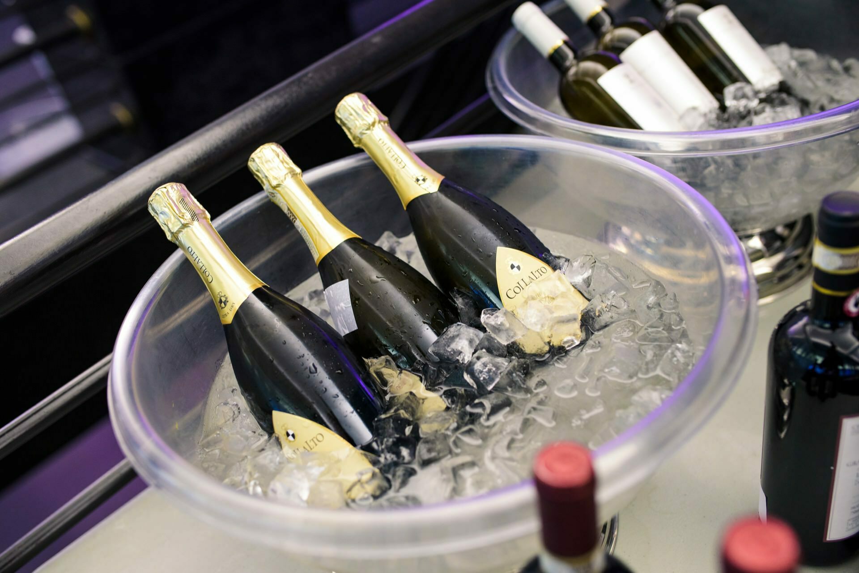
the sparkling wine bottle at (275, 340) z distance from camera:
78.1 cm
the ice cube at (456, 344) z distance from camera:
73.6 cm
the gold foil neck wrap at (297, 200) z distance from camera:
80.3 cm
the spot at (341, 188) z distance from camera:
85.8 cm
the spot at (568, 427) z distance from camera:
66.2 cm
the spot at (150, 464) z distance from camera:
60.3 cm
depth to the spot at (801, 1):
103.8 cm
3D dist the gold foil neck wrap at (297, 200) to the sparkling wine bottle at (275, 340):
11.0 cm
